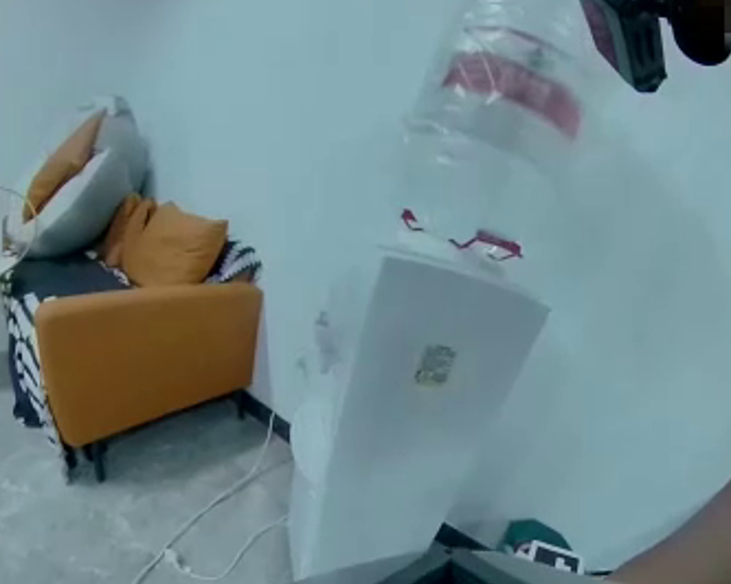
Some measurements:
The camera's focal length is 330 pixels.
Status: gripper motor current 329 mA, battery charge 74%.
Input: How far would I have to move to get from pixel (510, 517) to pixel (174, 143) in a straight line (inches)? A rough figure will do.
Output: around 85 inches
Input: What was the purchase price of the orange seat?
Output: The photo does not show the price of the orange seat, so it cannot be determined.
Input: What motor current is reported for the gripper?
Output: The reported gripper motor current is 329 mA.
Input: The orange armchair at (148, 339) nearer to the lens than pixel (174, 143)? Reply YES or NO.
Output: YES
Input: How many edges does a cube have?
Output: Twelve edges
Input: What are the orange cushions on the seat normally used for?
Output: Comfort and support when sitting
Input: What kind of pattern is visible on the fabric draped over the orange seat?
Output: The fabric has a black and white pattern.
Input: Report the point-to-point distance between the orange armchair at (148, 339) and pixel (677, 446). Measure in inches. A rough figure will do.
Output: around 58 inches
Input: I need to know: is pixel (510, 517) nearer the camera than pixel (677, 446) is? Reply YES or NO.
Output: NO
